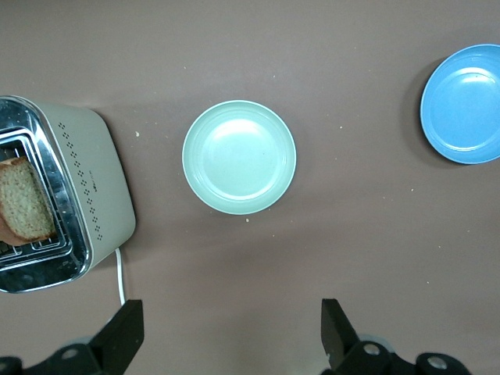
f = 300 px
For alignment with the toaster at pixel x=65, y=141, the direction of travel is left.
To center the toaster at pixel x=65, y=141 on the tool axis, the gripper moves 23.5 cm to the left and 10.7 cm up.
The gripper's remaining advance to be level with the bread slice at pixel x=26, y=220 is 20.5 cm.
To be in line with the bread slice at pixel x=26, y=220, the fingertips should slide 26.7 cm to the left.
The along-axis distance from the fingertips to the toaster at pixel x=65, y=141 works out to 23.9 cm.
